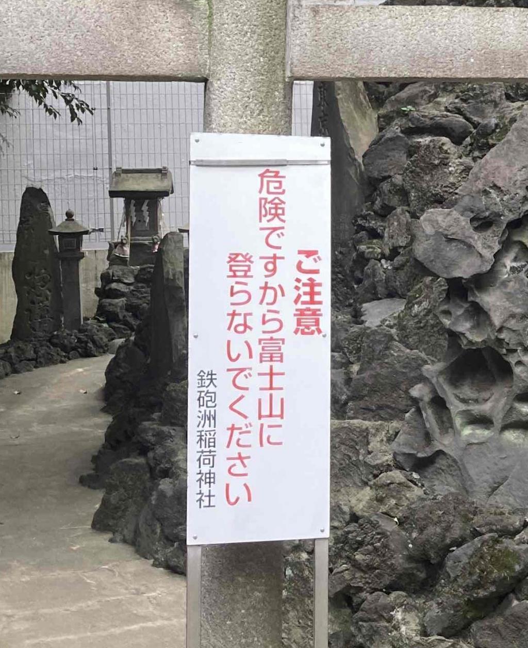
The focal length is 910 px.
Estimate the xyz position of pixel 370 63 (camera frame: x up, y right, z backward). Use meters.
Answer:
(0.82, 0.34, -2.89)

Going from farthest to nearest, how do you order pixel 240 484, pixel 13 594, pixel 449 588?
pixel 13 594, pixel 449 588, pixel 240 484

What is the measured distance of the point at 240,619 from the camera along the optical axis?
2.94 meters

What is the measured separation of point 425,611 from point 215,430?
1641 millimetres

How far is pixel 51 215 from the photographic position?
12.2 meters

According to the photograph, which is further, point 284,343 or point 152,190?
point 152,190

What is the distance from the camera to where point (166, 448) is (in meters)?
5.96

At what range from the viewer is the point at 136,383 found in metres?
8.24

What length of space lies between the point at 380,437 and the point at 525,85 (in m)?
3.10

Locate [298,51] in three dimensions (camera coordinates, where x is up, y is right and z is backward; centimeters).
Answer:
(85, 11, -286)

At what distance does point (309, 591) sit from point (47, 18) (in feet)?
9.00

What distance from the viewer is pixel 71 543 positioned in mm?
5766

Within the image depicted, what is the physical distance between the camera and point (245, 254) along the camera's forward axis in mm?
2689

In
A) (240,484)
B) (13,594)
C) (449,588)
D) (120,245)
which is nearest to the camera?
(240,484)

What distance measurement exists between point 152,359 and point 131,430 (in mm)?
899

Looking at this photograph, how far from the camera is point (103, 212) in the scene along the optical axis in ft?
47.8

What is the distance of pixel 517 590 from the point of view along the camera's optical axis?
11.9ft

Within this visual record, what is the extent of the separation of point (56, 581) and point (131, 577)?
411 mm

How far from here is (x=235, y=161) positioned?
2.67 m

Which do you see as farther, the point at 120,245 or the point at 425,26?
the point at 120,245

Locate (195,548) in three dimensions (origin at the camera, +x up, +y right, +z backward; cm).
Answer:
(-65, -20, -267)

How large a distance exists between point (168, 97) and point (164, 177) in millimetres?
1813

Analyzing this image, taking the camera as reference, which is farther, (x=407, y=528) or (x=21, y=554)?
(x=21, y=554)
